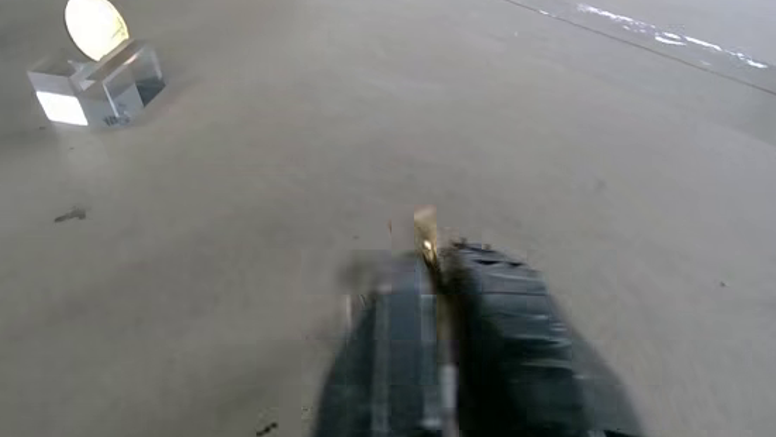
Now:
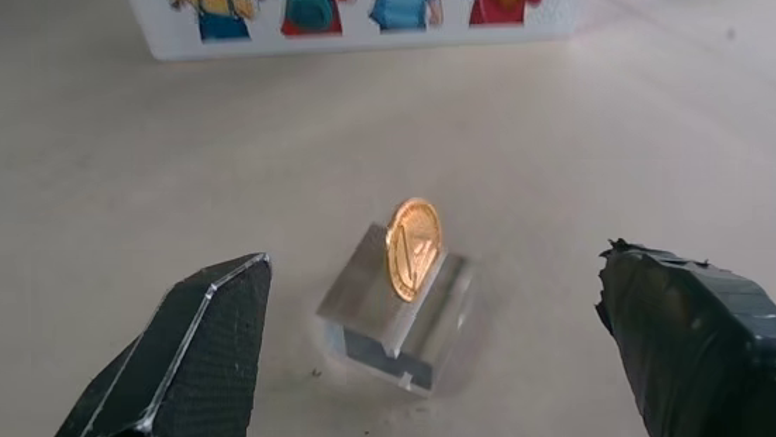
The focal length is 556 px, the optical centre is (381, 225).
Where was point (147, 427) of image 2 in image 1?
out of view
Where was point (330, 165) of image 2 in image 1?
hidden
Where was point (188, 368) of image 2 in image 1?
on the gripper
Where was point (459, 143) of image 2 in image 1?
[195, 17]
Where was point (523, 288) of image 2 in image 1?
[211, 76]
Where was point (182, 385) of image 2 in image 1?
on the gripper
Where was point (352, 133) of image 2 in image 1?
hidden
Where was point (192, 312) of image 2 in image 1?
on the gripper
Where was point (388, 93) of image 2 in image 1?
out of view
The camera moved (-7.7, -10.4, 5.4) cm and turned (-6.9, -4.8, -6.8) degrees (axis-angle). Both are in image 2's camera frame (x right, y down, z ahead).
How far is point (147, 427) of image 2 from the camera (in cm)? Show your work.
In image 1: out of view, so can't triangulate
Depth ≈ 5.8 cm
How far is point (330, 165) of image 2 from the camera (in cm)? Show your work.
In image 1: hidden, so can't triangulate
Depth ≈ 18.1 cm
